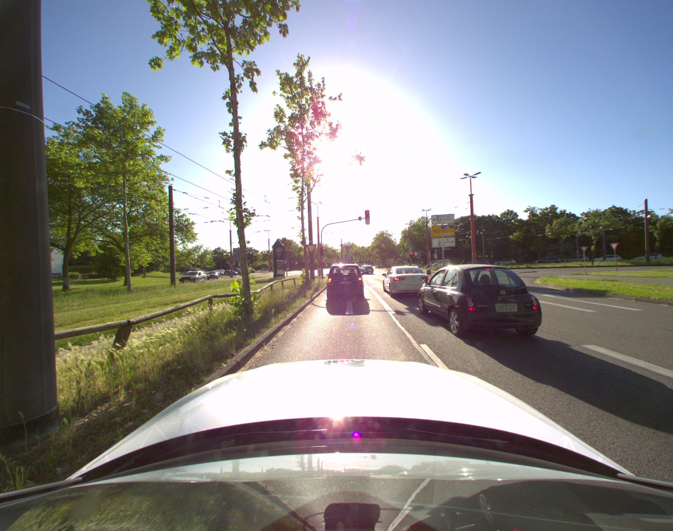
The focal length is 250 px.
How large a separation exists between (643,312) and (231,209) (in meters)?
11.9

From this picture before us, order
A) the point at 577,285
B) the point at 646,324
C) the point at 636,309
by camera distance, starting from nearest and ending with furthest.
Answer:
the point at 646,324 < the point at 636,309 < the point at 577,285

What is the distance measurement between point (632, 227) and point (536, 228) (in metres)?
16.1

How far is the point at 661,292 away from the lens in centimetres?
979

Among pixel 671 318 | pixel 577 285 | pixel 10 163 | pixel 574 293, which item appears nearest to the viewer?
pixel 10 163

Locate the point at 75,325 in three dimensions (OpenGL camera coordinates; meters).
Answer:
(-7.16, -1.64, -6.80)

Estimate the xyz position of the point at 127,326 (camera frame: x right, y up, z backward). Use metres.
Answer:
(-3.20, -0.92, -3.77)

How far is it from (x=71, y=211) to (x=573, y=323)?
35414 mm

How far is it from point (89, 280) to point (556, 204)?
96.8 m

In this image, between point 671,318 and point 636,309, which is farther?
point 636,309

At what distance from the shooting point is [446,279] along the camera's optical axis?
6208 millimetres

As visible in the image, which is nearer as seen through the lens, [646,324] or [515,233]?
[646,324]

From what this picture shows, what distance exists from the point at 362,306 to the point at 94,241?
33268 mm

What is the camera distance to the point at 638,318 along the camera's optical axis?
254 inches

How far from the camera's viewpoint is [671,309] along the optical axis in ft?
24.3

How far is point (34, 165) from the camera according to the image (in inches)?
81.9

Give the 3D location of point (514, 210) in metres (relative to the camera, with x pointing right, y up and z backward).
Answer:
(47.18, 14.36, -68.69)

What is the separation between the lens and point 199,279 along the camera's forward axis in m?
24.7

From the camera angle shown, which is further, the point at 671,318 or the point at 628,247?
the point at 628,247

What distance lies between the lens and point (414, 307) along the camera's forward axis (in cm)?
884

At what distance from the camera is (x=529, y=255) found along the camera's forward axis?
6268cm

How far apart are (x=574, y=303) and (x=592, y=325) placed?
388 cm

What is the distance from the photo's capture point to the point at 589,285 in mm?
12663
